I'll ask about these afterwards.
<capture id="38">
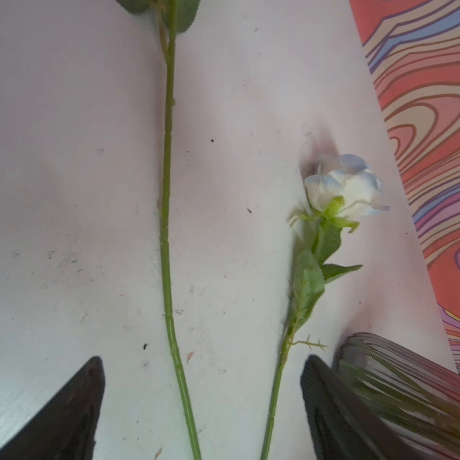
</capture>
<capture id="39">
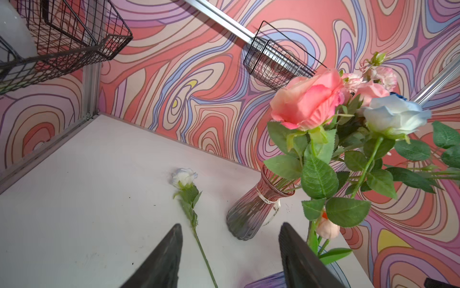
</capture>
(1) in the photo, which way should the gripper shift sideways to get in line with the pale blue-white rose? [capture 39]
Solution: right
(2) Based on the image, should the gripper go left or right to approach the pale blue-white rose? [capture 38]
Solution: right
